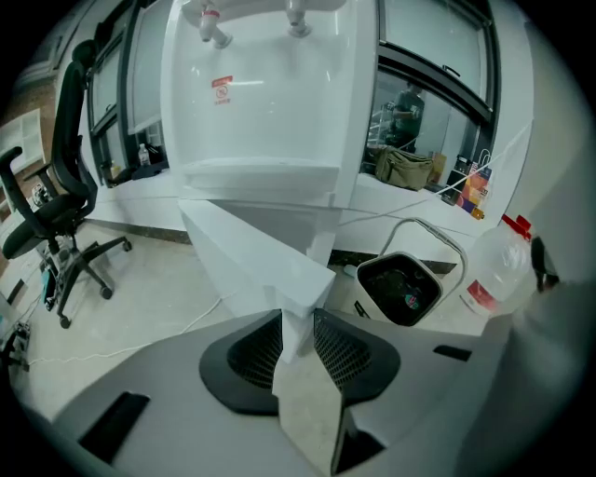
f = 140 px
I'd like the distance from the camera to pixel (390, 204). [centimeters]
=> 45.7
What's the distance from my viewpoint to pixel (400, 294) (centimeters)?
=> 35.5
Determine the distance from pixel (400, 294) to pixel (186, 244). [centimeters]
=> 100.0
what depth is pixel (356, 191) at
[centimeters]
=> 44.6
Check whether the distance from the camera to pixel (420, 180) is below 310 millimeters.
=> Nope
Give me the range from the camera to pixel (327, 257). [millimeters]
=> 317
